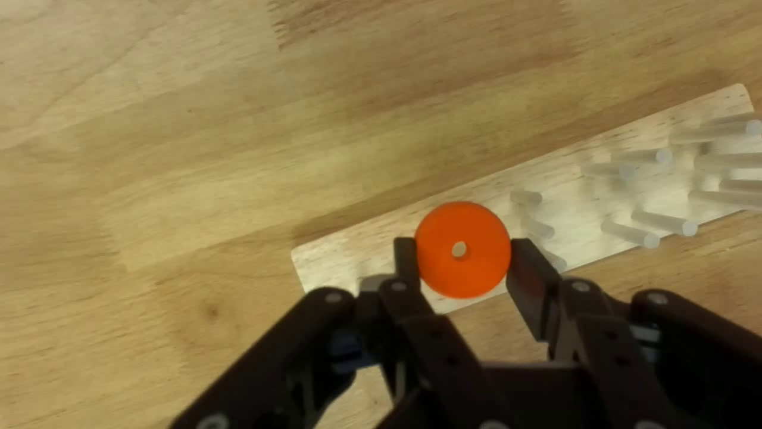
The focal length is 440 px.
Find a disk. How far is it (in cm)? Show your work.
Location: (462, 276)
Endpoints: (457, 201), (470, 298)
Size in the image = √((470 − 457)² + (298 − 201)²) = 98 px
Physical size ≈ 3.6 cm
Distance = focal length × physical size ÷ size in the image = 440 × 3.6 ÷ 98 = 16.2 cm
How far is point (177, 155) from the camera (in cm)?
21.2
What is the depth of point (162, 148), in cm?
21.2
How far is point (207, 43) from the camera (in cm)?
20.7
